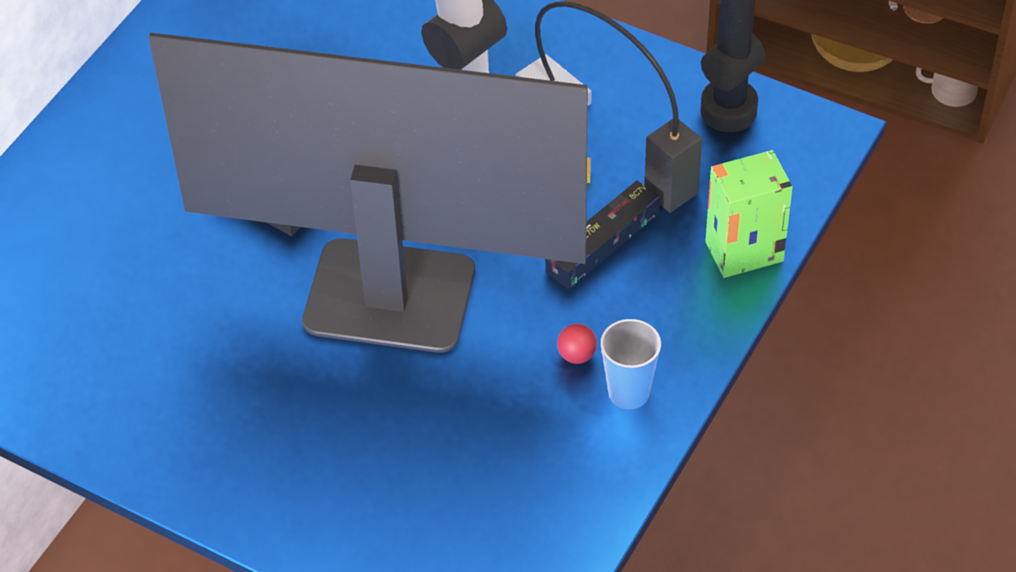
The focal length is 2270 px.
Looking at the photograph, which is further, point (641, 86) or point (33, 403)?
point (641, 86)

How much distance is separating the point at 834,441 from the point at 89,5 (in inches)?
60.67

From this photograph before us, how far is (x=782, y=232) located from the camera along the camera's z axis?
3.135m

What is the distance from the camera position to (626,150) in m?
3.322

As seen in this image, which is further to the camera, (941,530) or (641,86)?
(941,530)

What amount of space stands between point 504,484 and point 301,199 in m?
0.465

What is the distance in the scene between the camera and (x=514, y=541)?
291.9 cm

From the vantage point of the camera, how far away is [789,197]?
10.099ft

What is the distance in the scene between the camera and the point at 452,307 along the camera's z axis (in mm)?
3140

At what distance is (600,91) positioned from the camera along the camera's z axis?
3.395 metres

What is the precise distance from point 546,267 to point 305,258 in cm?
34.2

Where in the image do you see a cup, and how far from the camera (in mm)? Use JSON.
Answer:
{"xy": [630, 361], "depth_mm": 3049}

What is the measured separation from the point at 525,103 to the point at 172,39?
44.6cm

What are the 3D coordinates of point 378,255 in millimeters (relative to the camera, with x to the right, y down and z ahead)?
(-174, -40, 3047)

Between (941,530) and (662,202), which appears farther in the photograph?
(941,530)

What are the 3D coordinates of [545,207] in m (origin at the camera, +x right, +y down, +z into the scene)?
(0.048, -0.101, 2.945)

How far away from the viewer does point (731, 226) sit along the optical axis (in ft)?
10.123

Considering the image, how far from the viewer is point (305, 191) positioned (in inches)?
118.47
